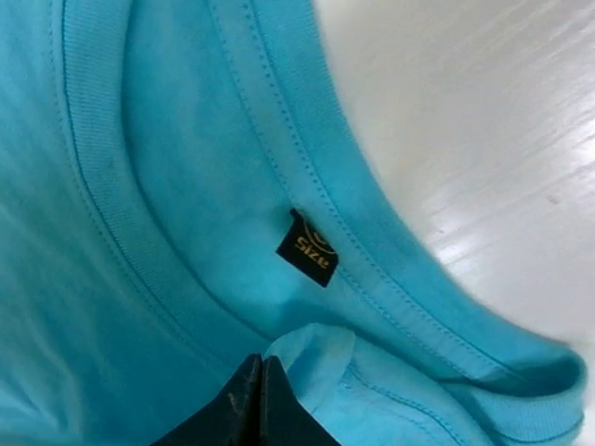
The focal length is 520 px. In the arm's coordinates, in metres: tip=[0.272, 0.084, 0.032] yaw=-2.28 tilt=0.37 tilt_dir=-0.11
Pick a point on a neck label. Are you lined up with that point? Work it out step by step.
Neck label: at (308, 248)
Spot straight below the gripper: (280, 323)
Offset right in the picture ≈ 0.011 m
Offset up in the picture ≈ 0.035 m
Picture right, in the arm's axes = (cos(yaw), sin(yaw)) = (cos(-2.28), sin(-2.28)) = (-0.651, -0.759)
Picture up, in the arm's axes = (-sin(yaw), cos(yaw)) = (0.759, -0.651)
Move = offset right × picture right + offset up × picture up = 0.011 × (-0.651, -0.759) + 0.035 × (0.759, -0.651) = (0.019, -0.031) m
Goal = tip + move = (0.272, 0.084) + (0.019, -0.031) = (0.291, 0.053) m
Length of the move = √(0.019² + (-0.031)²) = 0.036 m
Lined up (within 0.02 m)? 0.036 ≥ 0.02, so no
